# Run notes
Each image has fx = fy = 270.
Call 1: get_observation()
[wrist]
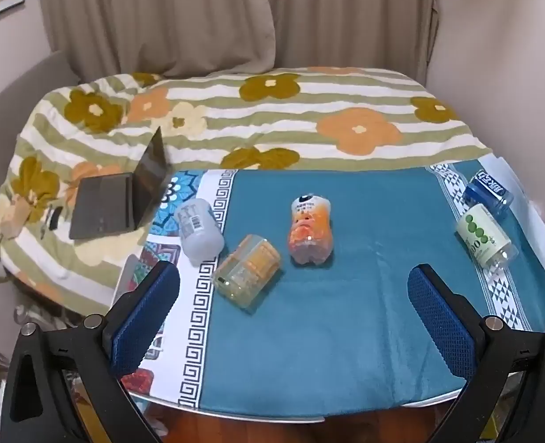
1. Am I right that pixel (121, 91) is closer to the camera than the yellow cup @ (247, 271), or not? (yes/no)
no
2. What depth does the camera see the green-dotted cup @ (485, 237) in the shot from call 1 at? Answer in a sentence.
I'd estimate 0.308m.
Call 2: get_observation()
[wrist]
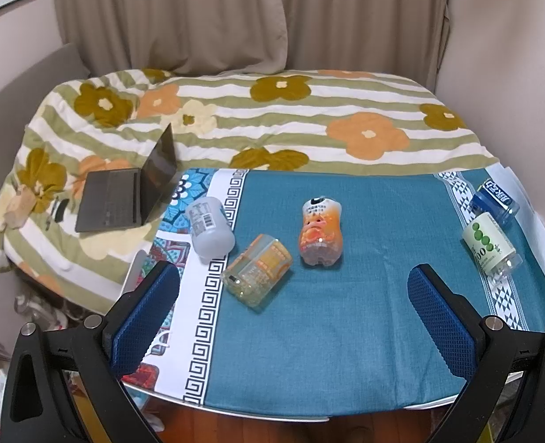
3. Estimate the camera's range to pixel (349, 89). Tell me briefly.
Roughly 1.051m.
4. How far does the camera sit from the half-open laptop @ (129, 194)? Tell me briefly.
Looks like 0.770m.
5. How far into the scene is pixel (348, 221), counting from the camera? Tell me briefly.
Around 0.426m.
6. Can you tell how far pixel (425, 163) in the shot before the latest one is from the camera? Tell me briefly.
Close to 0.731m.
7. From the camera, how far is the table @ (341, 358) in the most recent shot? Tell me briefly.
Approximately 0.296m.
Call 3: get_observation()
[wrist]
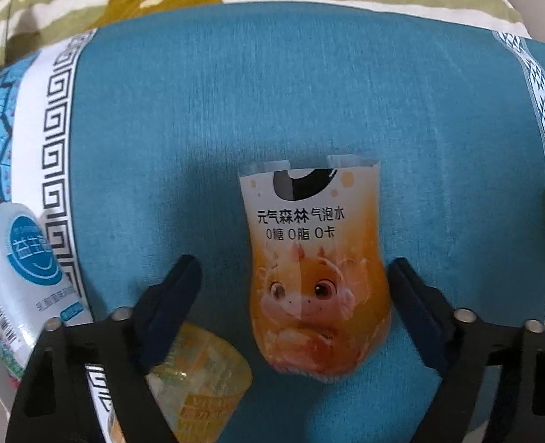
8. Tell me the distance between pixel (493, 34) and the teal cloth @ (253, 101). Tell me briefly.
approx 0.278m
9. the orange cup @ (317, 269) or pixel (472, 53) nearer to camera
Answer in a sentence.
The closer one is the orange cup @ (317, 269).
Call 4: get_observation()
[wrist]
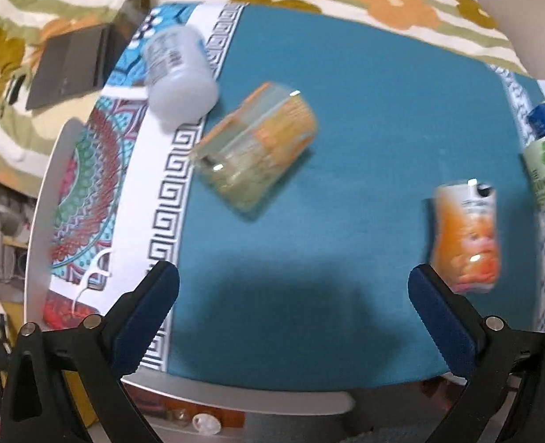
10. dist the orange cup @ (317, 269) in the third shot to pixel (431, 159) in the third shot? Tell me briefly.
approx 0.118m
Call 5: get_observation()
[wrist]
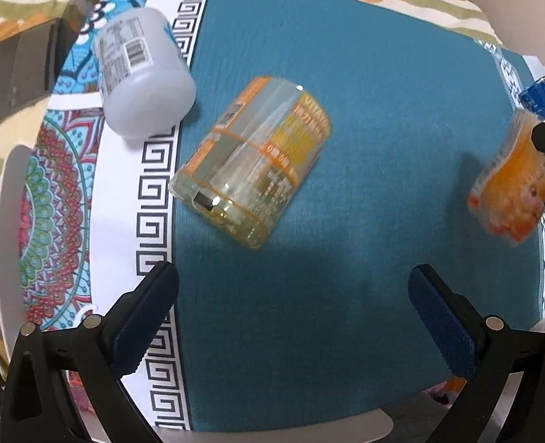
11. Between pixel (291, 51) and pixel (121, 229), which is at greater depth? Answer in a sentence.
Pixel (291, 51) sits farther back.
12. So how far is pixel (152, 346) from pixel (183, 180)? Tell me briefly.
0.116m or so.
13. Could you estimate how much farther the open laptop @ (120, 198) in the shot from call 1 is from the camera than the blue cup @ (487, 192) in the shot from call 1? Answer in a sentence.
The gap is 0.406m.
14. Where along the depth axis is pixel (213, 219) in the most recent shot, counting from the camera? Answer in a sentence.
The depth is 0.125m.
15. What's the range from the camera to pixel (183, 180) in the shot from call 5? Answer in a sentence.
It's about 0.121m away.
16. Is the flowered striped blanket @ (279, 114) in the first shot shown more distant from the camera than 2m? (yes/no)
no
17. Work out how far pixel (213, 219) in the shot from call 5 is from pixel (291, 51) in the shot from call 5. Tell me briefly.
roughly 0.162m
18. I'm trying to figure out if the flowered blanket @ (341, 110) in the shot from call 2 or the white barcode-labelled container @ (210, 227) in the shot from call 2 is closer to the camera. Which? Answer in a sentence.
It's the white barcode-labelled container.
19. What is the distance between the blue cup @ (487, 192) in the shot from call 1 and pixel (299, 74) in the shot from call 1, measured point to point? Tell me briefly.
Somewhere around 1.009m.
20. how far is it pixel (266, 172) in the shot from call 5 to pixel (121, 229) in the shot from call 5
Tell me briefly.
Close to 0.110m.
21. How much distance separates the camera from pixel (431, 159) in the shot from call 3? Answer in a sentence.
It's about 0.148m away.
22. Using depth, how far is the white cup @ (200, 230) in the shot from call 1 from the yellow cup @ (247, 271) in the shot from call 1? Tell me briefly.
Close to 0.088m.
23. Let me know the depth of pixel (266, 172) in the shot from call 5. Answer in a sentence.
I'd say 0.123m.
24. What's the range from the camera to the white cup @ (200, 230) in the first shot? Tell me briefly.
0.354m.
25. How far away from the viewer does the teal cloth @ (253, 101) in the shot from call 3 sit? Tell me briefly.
Approximately 0.138m.
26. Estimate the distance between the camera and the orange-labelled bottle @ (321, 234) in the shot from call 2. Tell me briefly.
0.344m from the camera.
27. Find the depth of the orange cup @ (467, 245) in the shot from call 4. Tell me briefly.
0.161m or so.
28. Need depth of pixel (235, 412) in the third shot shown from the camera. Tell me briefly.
Approximately 0.144m.
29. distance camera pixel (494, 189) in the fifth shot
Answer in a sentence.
Its depth is about 0.135m.
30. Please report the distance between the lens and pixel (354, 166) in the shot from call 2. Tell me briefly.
Around 0.778m.
